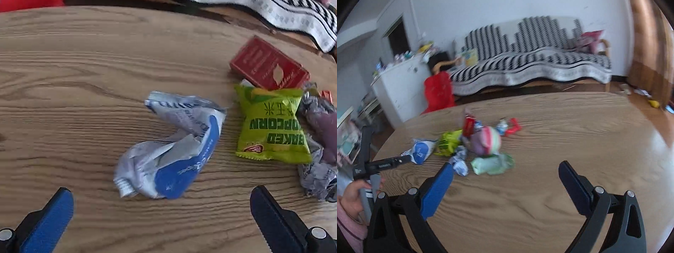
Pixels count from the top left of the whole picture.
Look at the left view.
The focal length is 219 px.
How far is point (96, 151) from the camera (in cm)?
17.2
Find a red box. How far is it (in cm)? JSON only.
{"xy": [269, 67], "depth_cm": 23.5}
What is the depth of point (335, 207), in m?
0.17
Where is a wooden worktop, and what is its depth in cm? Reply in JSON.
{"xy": [16, 95], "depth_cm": 19.1}
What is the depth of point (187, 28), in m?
0.33
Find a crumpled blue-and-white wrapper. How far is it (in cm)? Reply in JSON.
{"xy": [172, 152], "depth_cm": 13.1}
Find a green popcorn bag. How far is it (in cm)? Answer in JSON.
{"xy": [272, 123], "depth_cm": 18.0}
